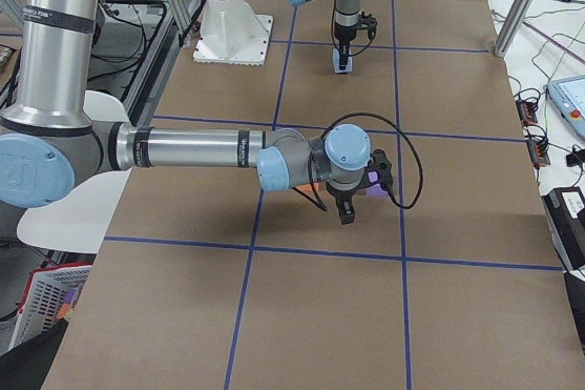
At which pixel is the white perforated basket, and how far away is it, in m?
(51, 291), 1.657 m
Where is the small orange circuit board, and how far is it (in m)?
(527, 110), 1.377 m
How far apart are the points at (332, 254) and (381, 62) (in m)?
0.733
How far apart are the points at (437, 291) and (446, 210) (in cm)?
22.5
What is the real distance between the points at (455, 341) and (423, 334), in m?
0.071
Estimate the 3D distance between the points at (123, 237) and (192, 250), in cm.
19.4
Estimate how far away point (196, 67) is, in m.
1.396
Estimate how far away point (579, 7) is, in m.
1.776
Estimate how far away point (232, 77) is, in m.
1.367
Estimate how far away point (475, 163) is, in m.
1.172
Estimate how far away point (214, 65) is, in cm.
139.8
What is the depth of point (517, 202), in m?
1.090
